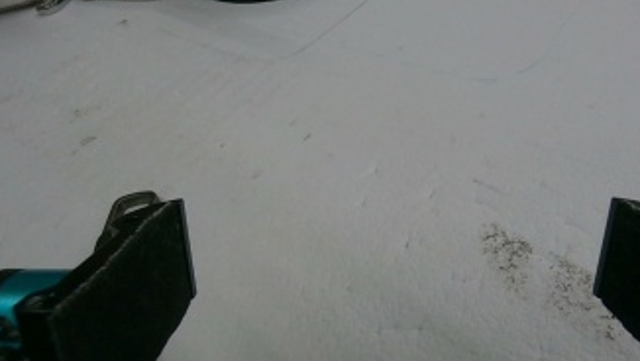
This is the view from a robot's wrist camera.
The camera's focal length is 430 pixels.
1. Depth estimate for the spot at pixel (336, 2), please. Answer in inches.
12.0 inches
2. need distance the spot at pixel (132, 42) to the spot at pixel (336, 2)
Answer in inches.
5.9 inches
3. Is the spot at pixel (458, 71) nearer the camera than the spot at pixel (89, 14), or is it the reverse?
the spot at pixel (458, 71)
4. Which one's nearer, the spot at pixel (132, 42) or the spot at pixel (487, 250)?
the spot at pixel (487, 250)
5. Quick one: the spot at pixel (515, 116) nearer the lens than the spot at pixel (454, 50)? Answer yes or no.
yes
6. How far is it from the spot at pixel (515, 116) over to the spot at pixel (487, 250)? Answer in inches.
3.0 inches
